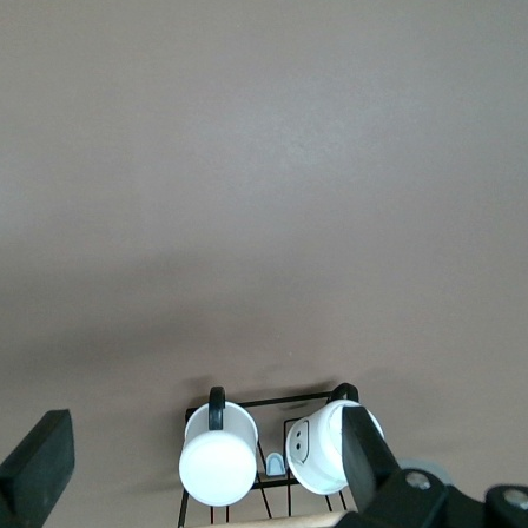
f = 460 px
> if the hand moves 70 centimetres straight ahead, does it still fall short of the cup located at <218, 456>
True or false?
False
